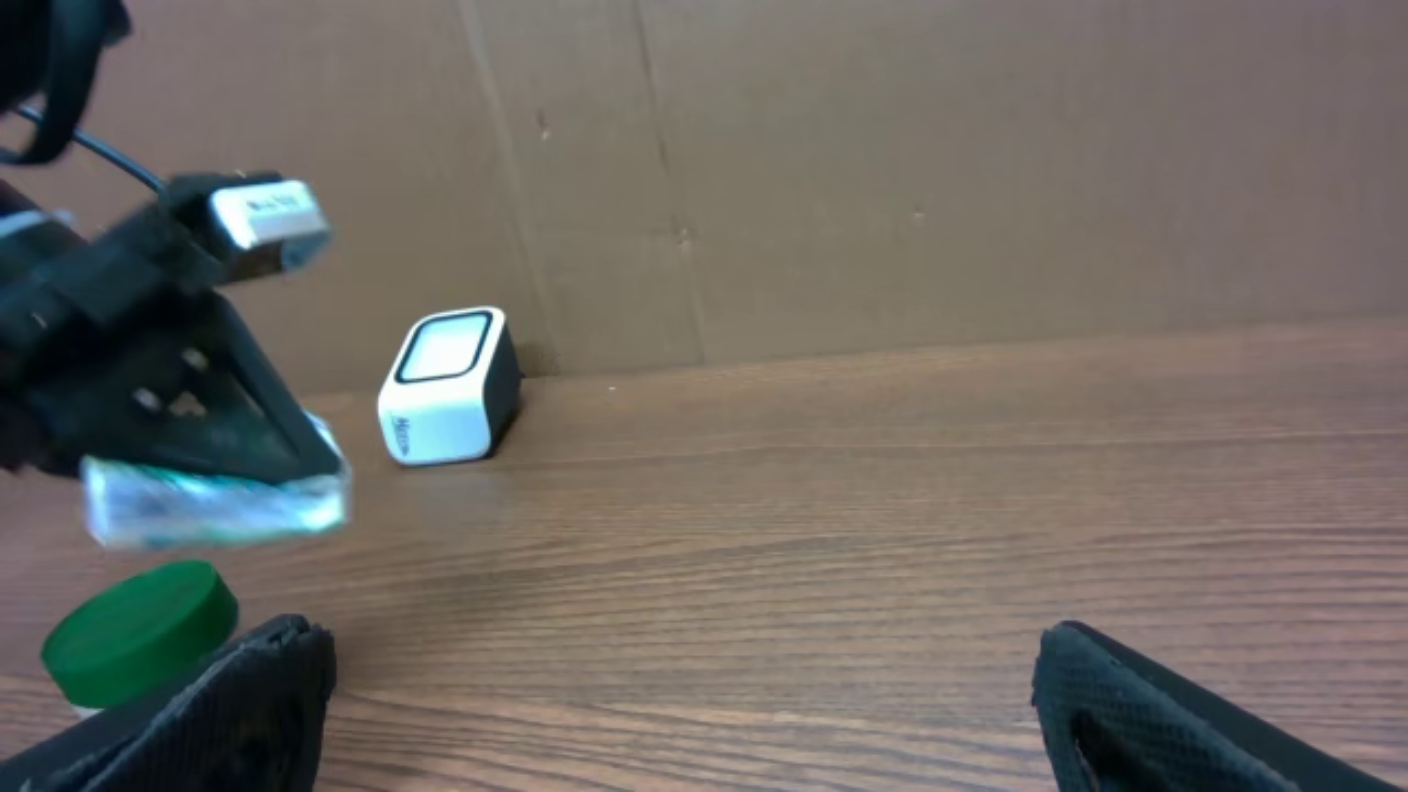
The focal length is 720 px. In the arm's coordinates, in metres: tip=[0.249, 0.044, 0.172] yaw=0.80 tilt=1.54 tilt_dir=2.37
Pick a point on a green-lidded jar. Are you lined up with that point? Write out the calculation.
Green-lidded jar: pixel (139, 634)
Spot straight below the gripper: below the image
Error right in the image ≈ -0.255 m
Error up in the image ≈ 0.149 m
Image right, in the arm's axes = (cos(yaw), sin(yaw)) = (cos(0.80), sin(0.80)) = (0.697, 0.717)
Image up, in the arm's axes = (-sin(yaw), cos(yaw)) = (-0.717, 0.697)
Move = error right × image right + error up × image up = -0.255 × (0.697, 0.717) + 0.149 × (-0.717, 0.697) = (-0.285, -0.079) m
Goal = tip + move = (0.249, 0.044) + (-0.285, -0.079) = (-0.036, -0.035) m
Length of the move = √((-0.285)² + (-0.079)²) = 0.296 m
Lined up (within 0.02 m)? 0.296 ≥ 0.02, so no
